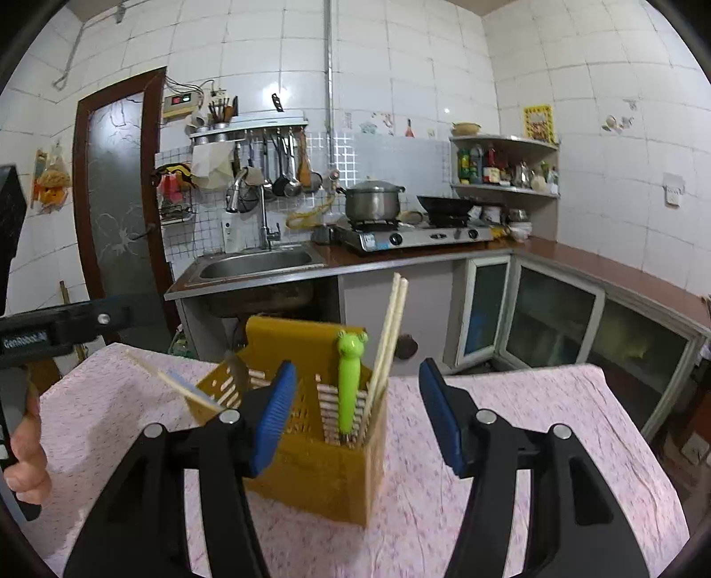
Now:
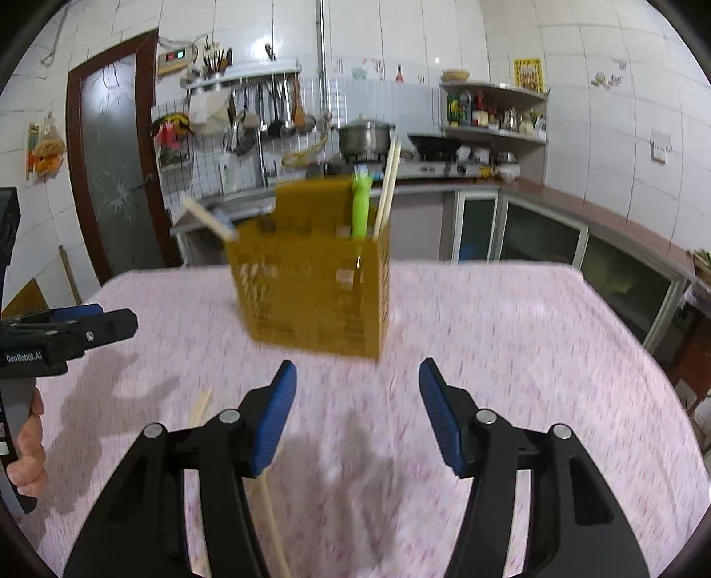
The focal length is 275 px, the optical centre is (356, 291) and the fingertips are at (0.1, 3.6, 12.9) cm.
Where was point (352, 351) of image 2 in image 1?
[336, 517]
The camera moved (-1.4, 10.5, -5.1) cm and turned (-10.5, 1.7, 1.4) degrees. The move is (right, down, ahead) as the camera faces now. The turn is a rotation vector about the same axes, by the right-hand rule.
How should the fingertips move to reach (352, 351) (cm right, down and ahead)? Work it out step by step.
In image 1: (336, 517)
Lens distortion: too large to triangulate
Depth by eye ~ 26.3 cm
Right of the camera = (x - centre x) * depth / focal length = (352 - 356) * 26.3 / 275 = -0.4 cm
Down from the camera = (y - centre y) * depth / focal length = (351 - 291) * 26.3 / 275 = 5.7 cm
From the fingertips = (right, down, depth) - fingertips = (-0.4, 5.7, 26.3) - (0.1, 3.6, 12.9) = (-0.5, 2.1, 13.4) cm
If I closed now, would that point be between the fingertips? no
